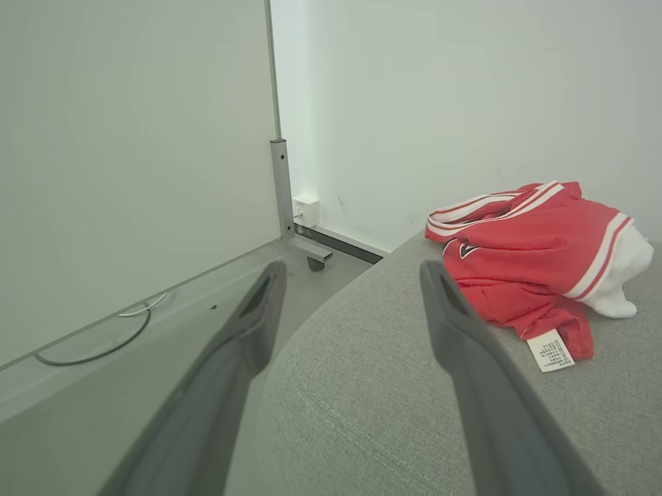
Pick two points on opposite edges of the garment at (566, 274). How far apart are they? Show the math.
True span ~ 21.8 cm
Opposite edges: (458, 204), (630, 316)
Apparent span = sqrt((630 - 458)**2 + (316 - 204)**2) = 205 px
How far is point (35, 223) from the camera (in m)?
0.558
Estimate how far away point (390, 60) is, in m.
0.791
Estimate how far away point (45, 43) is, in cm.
49.9
